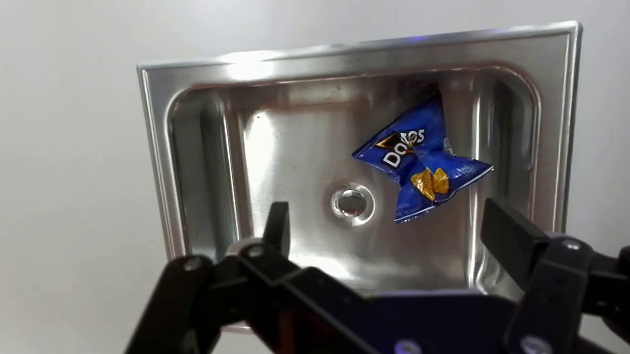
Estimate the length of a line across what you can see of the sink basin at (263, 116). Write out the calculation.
Physical span ≈ 47.7 cm
Opposite edges: (158, 192), (569, 154)
Apparent span = sqrt((569 - 158)^2 + (192 - 154)^2) = 413 px
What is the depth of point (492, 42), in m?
0.351
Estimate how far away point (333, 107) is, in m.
0.509
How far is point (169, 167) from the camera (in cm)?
46.4
